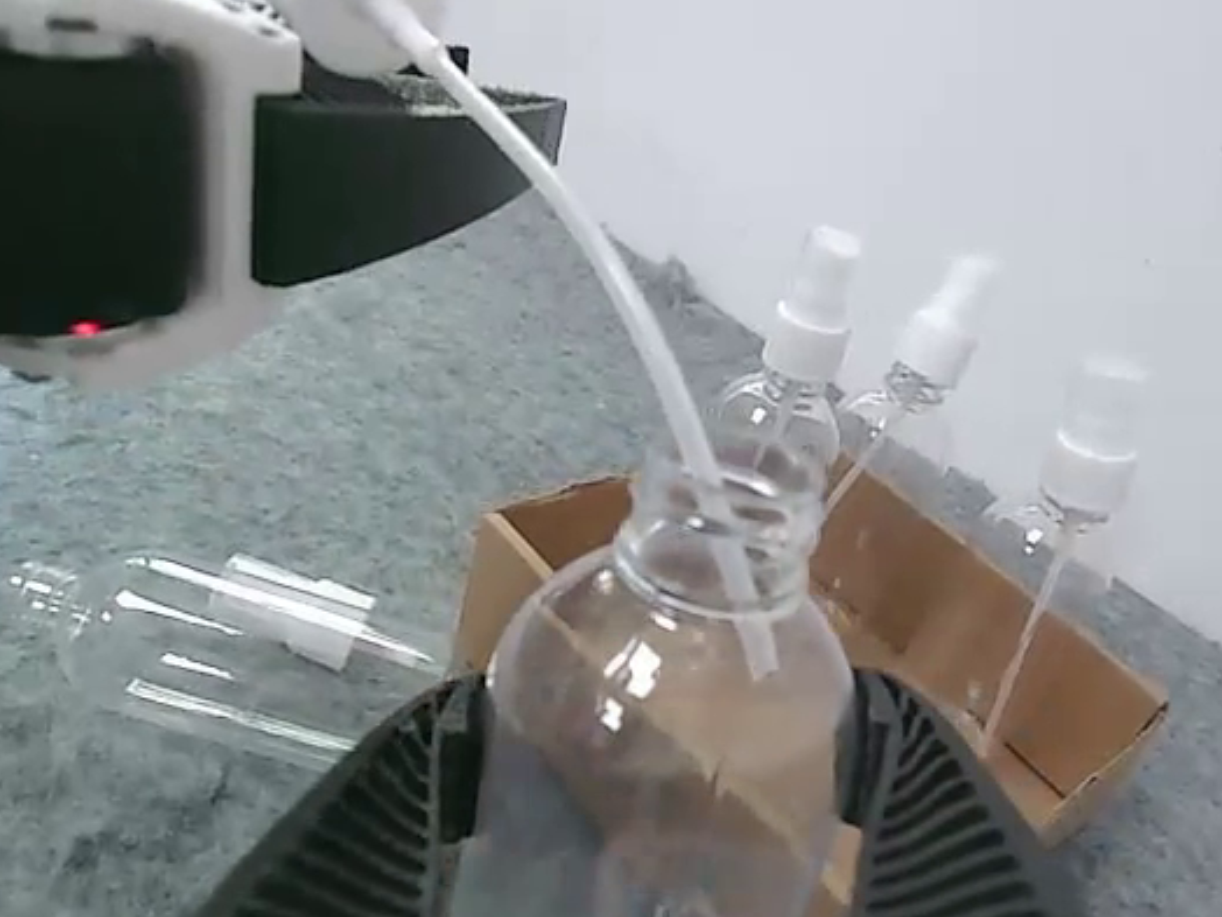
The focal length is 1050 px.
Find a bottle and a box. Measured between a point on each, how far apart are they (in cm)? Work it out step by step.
Bottle: at (644, 855), depth ≈ 11.7 cm
Box: at (924, 612), depth ≈ 37.7 cm
Gap across the image ≈ 8.6 cm
Depth gap = 37.7 - 11.7 = 26.0 cm
Distance = √(gap across the image² + depth gap²) = √(8.6² + 26.0²) = 27.4 cm
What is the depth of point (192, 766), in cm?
26.6
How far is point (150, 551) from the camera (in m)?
0.32
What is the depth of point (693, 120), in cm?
59.6
